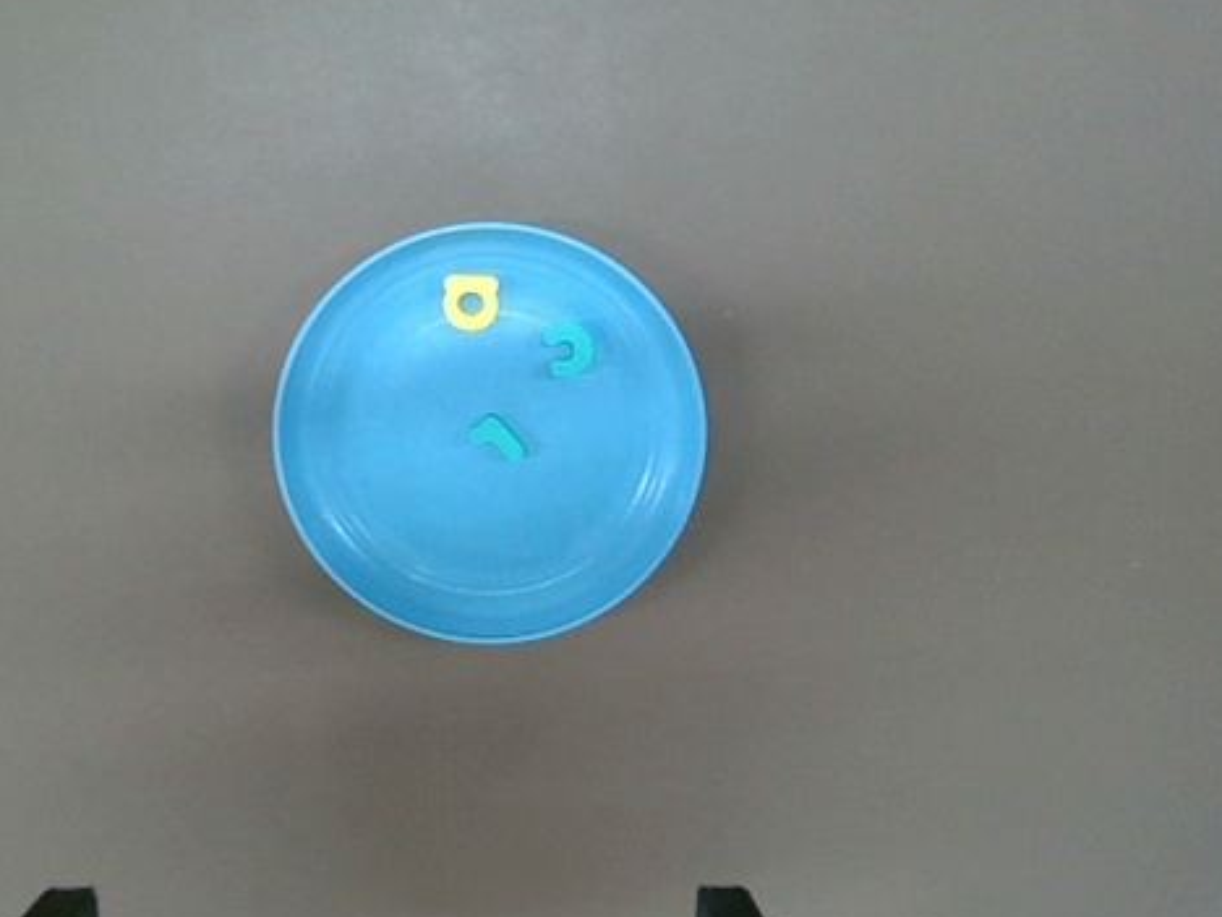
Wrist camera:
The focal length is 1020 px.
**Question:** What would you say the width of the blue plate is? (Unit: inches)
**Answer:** 7.7

